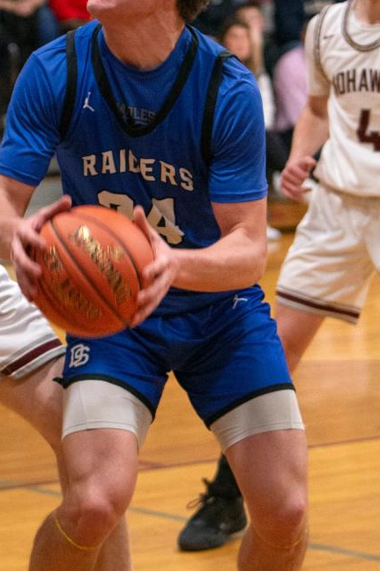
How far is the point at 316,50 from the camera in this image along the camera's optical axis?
6231 mm

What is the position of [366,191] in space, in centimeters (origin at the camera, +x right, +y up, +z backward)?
(58, 31, -604)

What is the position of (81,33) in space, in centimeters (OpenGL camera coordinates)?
(-25, 57, -412)

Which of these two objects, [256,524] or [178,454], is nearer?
[256,524]

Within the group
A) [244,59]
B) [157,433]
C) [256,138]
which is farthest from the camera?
[244,59]

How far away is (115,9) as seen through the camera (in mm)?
3929

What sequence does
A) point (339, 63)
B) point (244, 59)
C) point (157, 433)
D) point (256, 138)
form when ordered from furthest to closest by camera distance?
point (244, 59) > point (157, 433) > point (339, 63) > point (256, 138)

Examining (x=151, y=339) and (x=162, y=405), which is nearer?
(x=151, y=339)

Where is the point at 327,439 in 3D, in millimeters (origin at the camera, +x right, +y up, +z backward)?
(527, -586, -7111)

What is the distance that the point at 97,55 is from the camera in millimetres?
4049

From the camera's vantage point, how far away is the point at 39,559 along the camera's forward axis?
4018 mm

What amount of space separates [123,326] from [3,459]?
336 cm

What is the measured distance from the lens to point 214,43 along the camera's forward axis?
4.21 m

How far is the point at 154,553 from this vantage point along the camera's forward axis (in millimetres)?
5575

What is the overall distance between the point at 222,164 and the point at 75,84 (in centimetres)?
38

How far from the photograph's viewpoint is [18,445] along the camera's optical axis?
7.20 metres

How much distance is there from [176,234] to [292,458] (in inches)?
21.6

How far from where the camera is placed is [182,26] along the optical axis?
4.10 metres

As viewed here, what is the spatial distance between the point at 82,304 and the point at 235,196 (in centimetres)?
49

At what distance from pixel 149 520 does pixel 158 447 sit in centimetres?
112

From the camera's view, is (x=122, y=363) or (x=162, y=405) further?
(x=162, y=405)

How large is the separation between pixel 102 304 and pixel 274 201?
34.3 ft

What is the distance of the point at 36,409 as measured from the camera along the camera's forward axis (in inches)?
164
